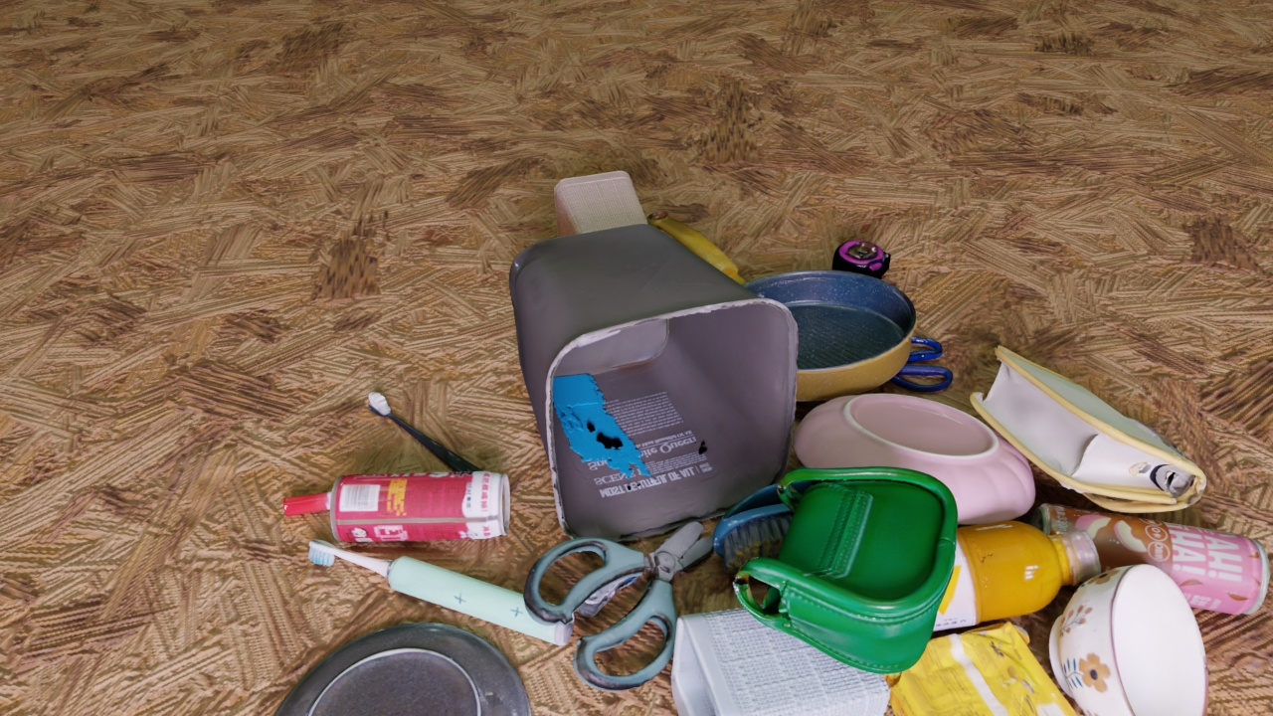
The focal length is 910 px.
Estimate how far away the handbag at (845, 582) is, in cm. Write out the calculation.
Opposite edges: (735, 574), (951, 573)
Real span across the line of sight ~ 13.4 cm
Apparent span = sqrt((951 - 735)**2 + (574 - 573)**2) = 216 px
Depth = focal length * real span / apparent span = 910 * 13.4 / 216 = 56.5 cm
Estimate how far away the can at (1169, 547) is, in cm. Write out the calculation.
Opposite edges: (1032, 523), (1268, 564)
Real span across the line of sight ~ 17.5 cm
Apparent span = sqrt((1268 - 1032)**2 + (564 - 523)**2) = 240 px
Depth = focal length * real span / apparent span = 910 * 17.5 / 240 = 66.4 cm
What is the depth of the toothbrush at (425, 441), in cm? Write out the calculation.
Opposite edges: (367, 395), (471, 472)
Real span across the line of sight ~ 11.5 cm
Apparent span = sqrt((471 - 367)**2 + (472 - 395)**2) = 129 px
Depth = focal length * real span / apparent span = 910 * 11.5 / 129 = 81.1 cm
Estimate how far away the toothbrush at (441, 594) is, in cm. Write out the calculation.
Opposite edges: (310, 542), (571, 631)
Real span across the line of sight ~ 20.6 cm
Apparent span = sqrt((571 - 310)**2 + (631 - 542)**2) = 276 px
Depth = focal length * real span / apparent span = 910 * 20.6 / 276 = 67.9 cm
